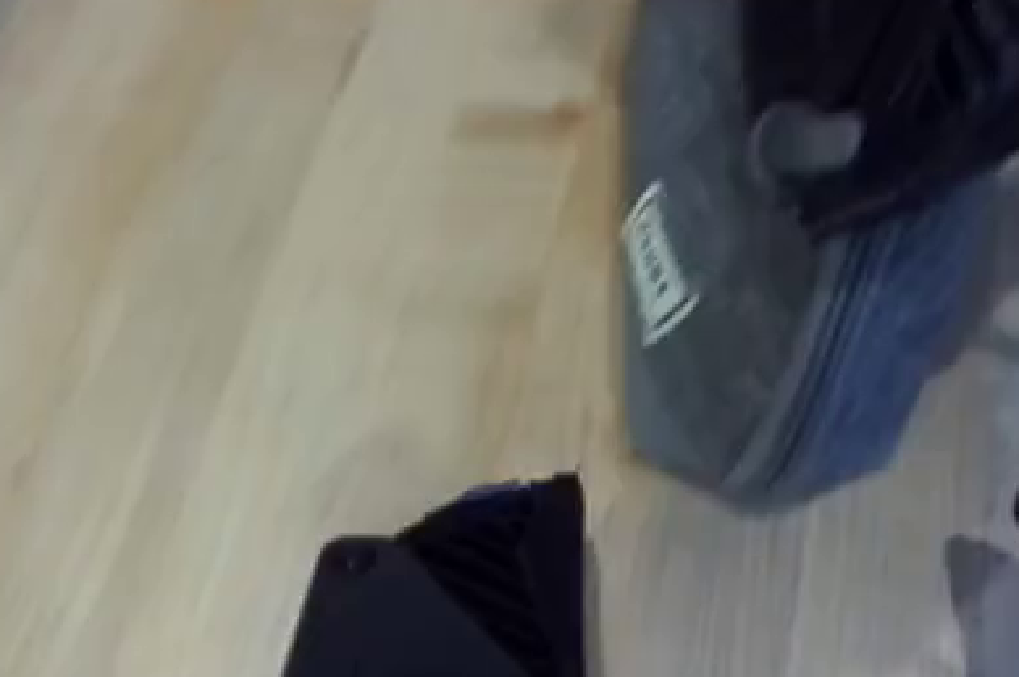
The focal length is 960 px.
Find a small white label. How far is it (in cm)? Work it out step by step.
Location: (665, 300)
Endpoints: (647, 191), (672, 330)
Size in the image = √((672 - 647)² + (330 - 191)²) = 141 px
Actual size ≈ 3.8 cm
Distance from the camera = focal length × actual size / size in the image = 960 × 3.8 / 141 = 25.9 cm
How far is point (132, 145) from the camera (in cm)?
34.1
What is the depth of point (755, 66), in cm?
18.7
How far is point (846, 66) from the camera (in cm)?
17.2
